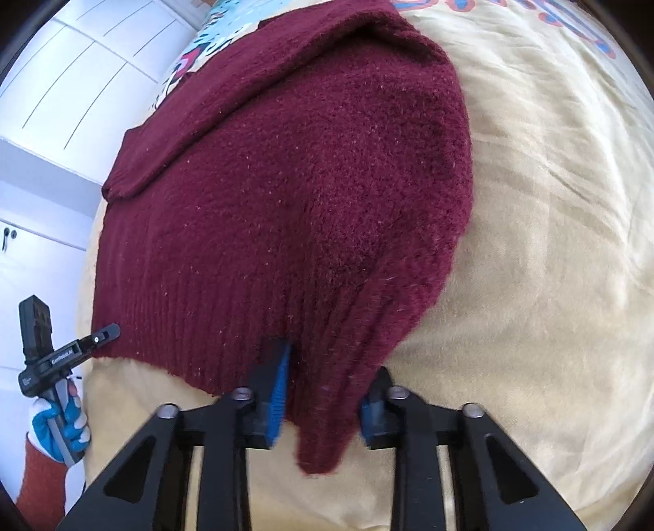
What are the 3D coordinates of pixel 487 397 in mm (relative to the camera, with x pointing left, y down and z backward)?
(-69, 49, -79)

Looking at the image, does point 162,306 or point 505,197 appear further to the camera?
point 162,306

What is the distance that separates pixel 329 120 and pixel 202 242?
11.3 cm

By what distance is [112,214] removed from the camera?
0.29m

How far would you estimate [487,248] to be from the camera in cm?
9.0

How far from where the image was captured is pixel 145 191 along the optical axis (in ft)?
0.74

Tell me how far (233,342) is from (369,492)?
110 mm

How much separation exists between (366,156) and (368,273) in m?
0.06

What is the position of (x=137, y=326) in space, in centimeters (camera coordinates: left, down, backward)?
(18.1, 4.7, -19.6)

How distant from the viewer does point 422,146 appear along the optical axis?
9.8 cm

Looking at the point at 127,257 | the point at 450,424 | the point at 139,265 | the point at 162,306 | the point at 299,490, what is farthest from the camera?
the point at 127,257

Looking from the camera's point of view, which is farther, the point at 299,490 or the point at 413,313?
the point at 299,490

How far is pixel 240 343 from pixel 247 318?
0.01 meters

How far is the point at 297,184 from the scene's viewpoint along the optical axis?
0.12m

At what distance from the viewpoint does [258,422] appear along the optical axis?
0.07m

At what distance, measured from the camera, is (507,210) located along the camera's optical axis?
8.6 cm

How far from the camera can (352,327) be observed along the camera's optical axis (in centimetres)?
8.9
